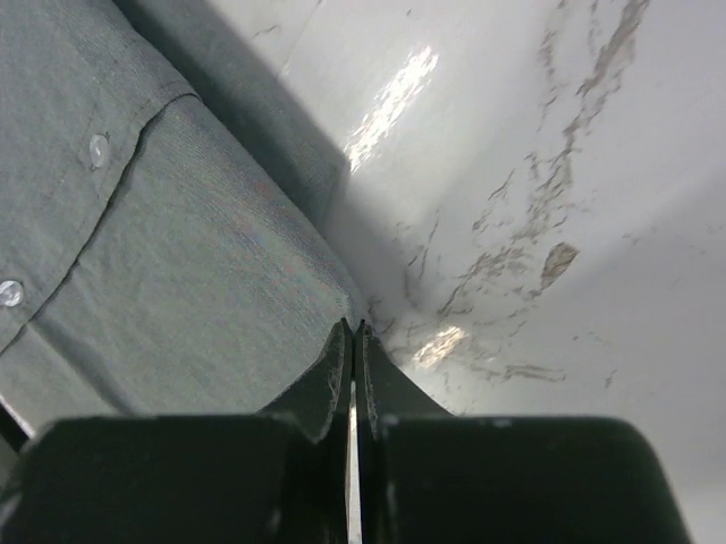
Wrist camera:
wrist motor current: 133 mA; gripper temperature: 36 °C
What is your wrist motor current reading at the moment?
My wrist motor current is 133 mA.
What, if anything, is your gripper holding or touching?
My fingertips appear to be pinching or touching the edge of a grey piece of fabric.
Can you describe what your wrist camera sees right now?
A grey garment with a seam and a couple of buttons covers the left side of the view, lying on a shiny white surface with brownish-grey marble veining. Two dark gripper fingers come in from the bottom, with their tips together at the edge of the cloth. Bright reflections of light show on the surface.
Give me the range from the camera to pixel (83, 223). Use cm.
19.0
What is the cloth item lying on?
The grey garment is lying on a glossy white surface with marble-like veins.
